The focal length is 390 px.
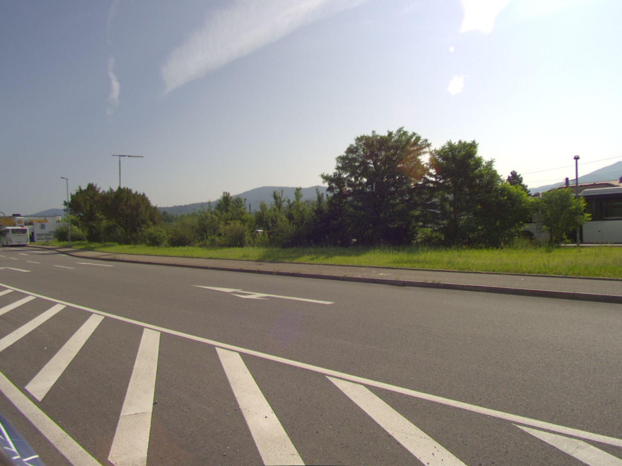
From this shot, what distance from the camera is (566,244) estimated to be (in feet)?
63.4

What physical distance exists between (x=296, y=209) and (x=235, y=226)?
4.42m

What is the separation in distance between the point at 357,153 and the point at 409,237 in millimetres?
5605

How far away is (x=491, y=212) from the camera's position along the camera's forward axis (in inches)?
788

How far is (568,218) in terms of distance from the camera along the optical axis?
18813 mm

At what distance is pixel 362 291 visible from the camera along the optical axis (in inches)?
397

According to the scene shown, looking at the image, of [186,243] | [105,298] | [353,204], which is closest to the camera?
[105,298]

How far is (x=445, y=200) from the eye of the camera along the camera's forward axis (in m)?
21.4

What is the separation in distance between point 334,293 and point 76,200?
1921 inches

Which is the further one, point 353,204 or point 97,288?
point 353,204

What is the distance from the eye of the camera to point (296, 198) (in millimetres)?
28116

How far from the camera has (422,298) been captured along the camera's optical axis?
878 centimetres

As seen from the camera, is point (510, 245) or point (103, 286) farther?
point (510, 245)

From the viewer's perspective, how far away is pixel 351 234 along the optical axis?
23732 millimetres

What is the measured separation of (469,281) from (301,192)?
19.1 metres

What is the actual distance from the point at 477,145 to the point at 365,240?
7.89 m

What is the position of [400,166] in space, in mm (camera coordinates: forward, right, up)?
(21610, 4976, 3603)

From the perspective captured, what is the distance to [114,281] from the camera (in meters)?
13.3

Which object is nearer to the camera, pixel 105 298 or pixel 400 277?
pixel 105 298

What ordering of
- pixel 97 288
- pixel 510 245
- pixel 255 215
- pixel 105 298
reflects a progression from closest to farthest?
pixel 105 298 < pixel 97 288 < pixel 510 245 < pixel 255 215

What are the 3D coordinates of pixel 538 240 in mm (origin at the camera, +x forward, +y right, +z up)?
(19515, 11382, -372)

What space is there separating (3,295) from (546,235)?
25280 mm

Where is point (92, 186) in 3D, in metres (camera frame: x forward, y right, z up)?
(50.60, -28.72, 5.97)
